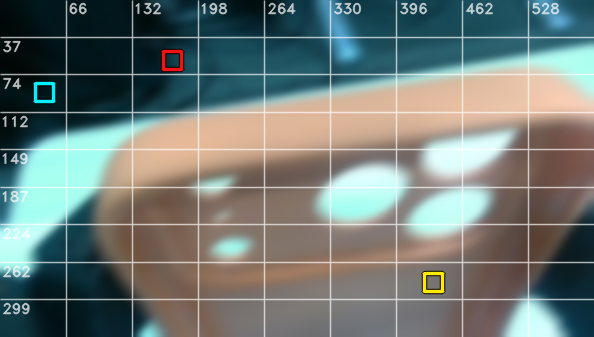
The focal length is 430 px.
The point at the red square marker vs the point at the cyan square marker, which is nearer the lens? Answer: The point at the cyan square marker.
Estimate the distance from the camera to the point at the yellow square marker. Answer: 0.093m.
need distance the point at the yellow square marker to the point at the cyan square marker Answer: 1.346m.
